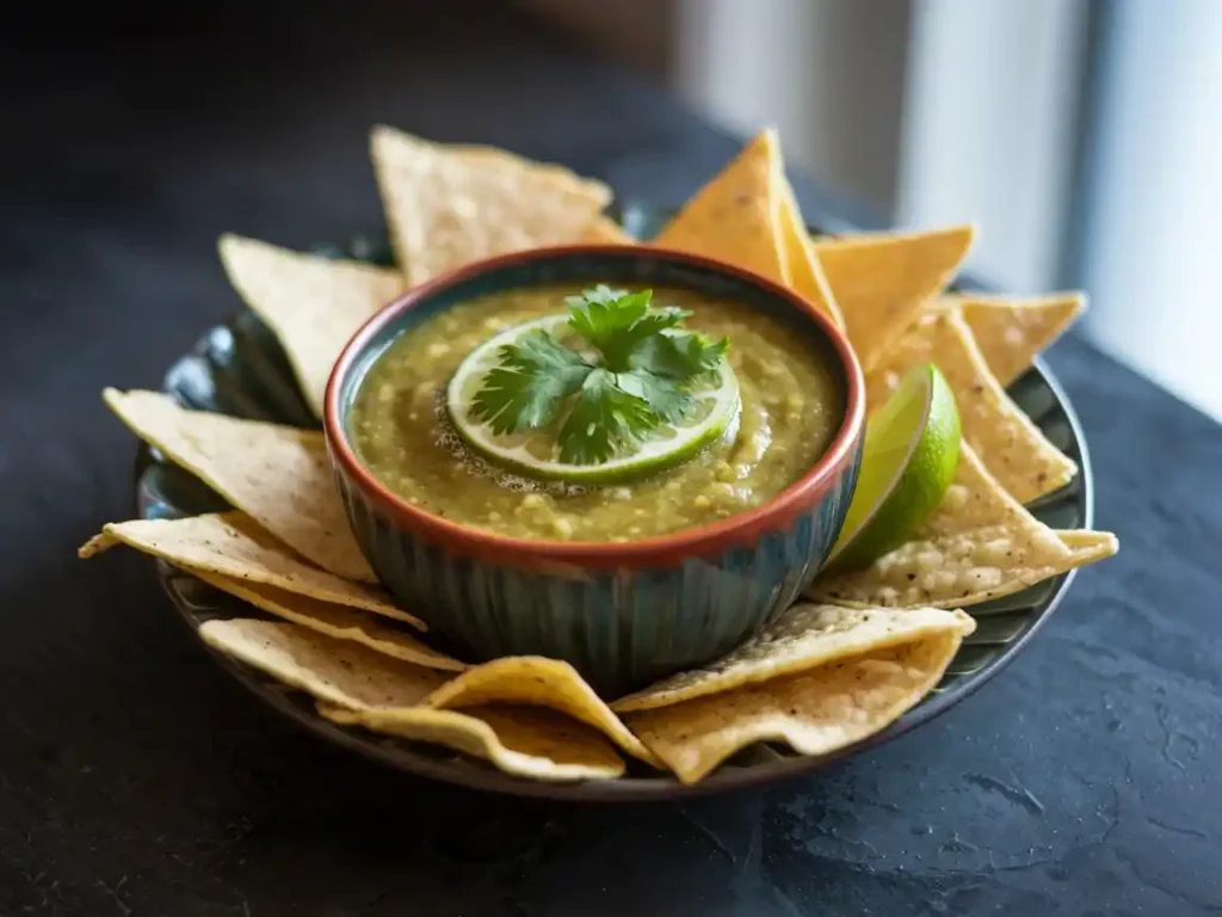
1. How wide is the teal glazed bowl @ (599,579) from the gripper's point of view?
Around 0.094 m
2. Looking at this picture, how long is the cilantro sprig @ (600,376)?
Around 0.052 m
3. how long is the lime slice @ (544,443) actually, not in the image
Around 0.056 m
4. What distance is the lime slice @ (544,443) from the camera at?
Around 0.431 m
